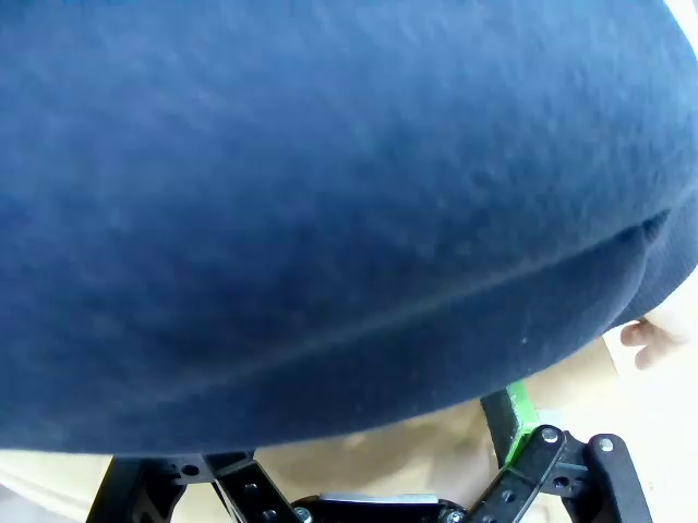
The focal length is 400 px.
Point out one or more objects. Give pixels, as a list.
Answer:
- dark sleeve (327, 197)

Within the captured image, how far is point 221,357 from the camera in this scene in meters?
0.062

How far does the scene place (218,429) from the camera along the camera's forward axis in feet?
0.227

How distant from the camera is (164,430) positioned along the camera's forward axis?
6.6cm

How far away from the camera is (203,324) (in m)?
0.059

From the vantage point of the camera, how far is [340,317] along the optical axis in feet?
0.214
